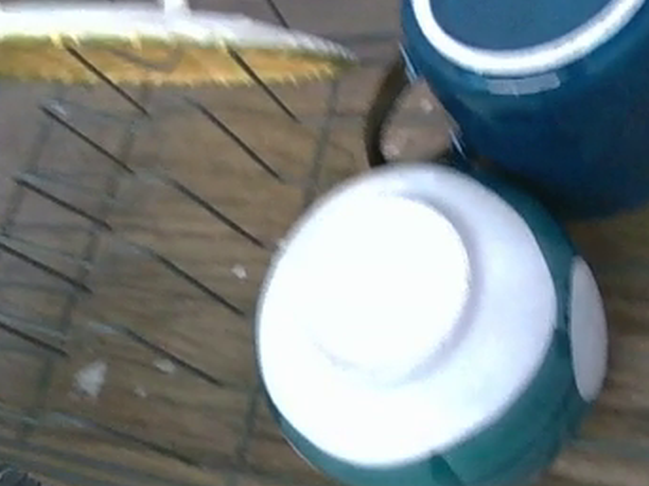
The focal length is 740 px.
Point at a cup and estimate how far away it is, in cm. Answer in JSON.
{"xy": [432, 326], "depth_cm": 20.0}
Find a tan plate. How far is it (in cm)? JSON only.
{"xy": [167, 42], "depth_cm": 21.4}
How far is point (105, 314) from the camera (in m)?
0.355
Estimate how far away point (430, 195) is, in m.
0.222
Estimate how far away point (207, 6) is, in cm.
40.9
